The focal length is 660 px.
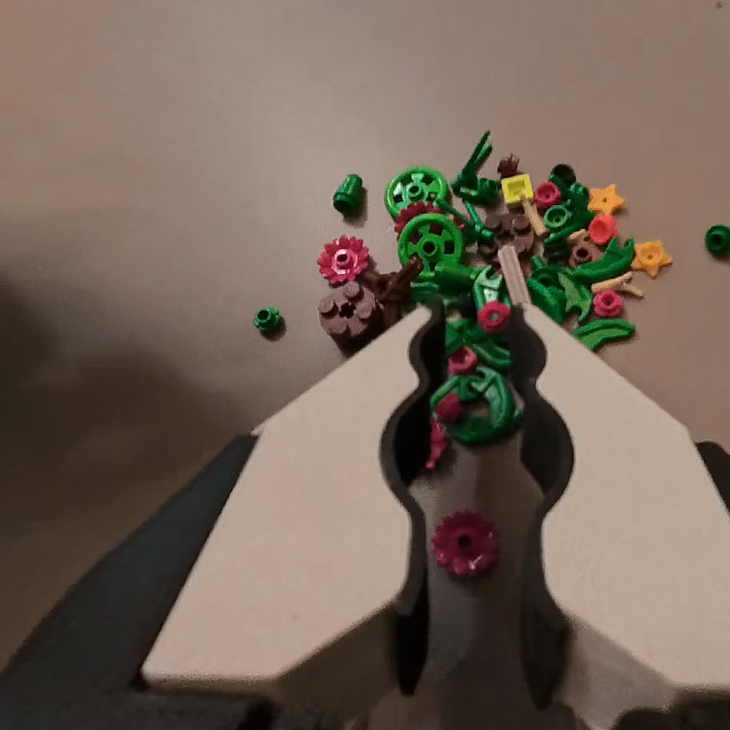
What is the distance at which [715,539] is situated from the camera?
72 mm

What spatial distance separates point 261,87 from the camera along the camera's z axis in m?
0.23

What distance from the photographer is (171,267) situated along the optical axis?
0.713 feet

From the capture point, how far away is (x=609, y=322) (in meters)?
0.16

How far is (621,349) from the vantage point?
15.9cm

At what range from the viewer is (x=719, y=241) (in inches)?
6.19

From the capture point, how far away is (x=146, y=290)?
21.7 cm

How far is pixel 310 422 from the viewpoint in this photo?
100 mm

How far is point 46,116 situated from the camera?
263 millimetres
